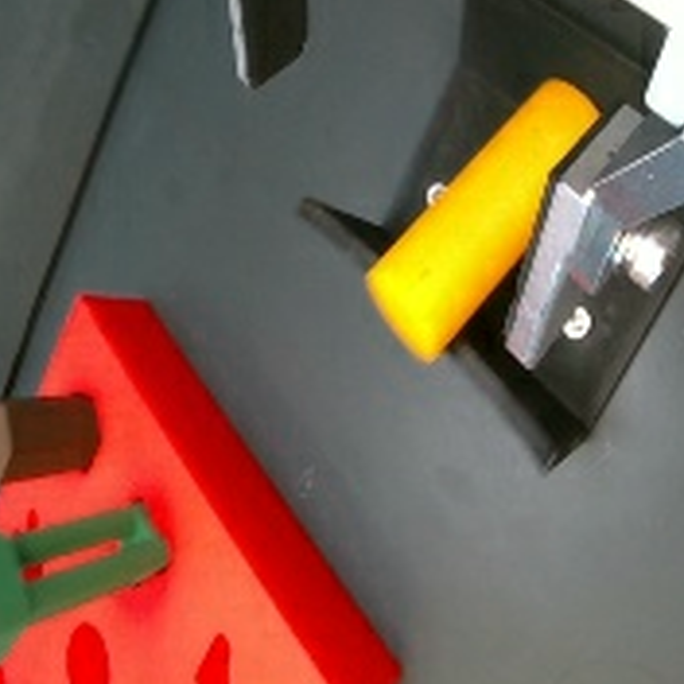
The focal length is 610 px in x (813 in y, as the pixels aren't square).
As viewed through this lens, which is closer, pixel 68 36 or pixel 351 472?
pixel 351 472

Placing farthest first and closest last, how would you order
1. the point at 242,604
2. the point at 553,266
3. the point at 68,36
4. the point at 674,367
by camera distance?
the point at 68,36
the point at 242,604
the point at 674,367
the point at 553,266

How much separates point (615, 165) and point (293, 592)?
228 millimetres

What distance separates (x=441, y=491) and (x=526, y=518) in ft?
0.132

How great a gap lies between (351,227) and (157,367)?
0.496 feet

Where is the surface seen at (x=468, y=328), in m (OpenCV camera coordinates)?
(0.051, -0.004, 0.246)

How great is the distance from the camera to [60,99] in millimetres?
393

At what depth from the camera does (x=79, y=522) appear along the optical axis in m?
0.288

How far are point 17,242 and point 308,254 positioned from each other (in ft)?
0.751

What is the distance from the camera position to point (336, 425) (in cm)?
31.8

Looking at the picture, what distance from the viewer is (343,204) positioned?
317mm

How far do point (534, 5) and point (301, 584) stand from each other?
8.61 inches

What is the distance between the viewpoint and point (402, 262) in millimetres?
214

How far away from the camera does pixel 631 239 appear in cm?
23.8

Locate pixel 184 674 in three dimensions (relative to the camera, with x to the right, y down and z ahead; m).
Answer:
(-0.076, 0.121, 0.302)

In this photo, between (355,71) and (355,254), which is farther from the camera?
(355,71)

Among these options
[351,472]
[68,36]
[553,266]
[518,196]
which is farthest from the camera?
[68,36]

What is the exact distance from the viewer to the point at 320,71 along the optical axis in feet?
1.065

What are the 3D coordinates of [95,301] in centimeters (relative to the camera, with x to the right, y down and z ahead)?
(-14.2, -1.8, 35.2)

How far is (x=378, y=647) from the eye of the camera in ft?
0.981

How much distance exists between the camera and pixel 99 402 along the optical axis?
0.337 meters

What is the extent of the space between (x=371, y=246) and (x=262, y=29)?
9.4 cm

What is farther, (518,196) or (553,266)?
(518,196)
